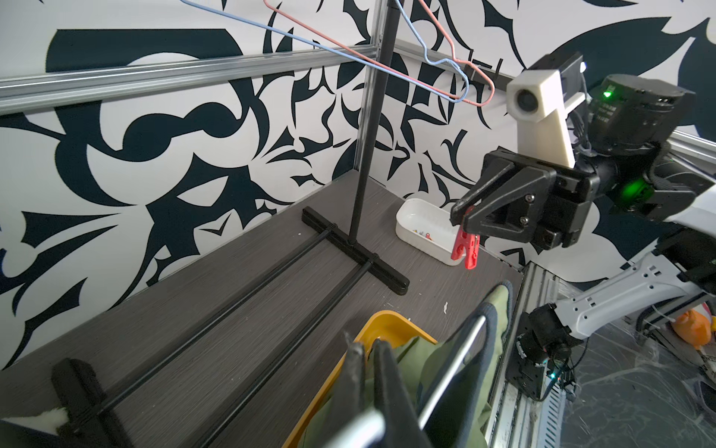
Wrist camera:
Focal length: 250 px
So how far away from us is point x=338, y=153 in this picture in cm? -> 95.3 cm.
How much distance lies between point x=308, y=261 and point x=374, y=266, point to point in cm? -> 18.3 cm.
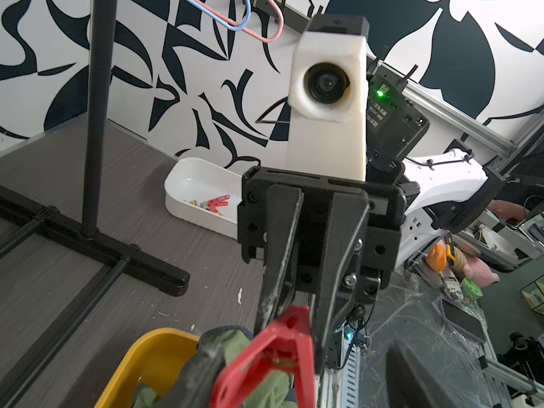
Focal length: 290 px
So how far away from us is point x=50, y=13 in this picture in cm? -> 62.9 cm.
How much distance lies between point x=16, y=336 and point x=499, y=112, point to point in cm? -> 98.8 cm.
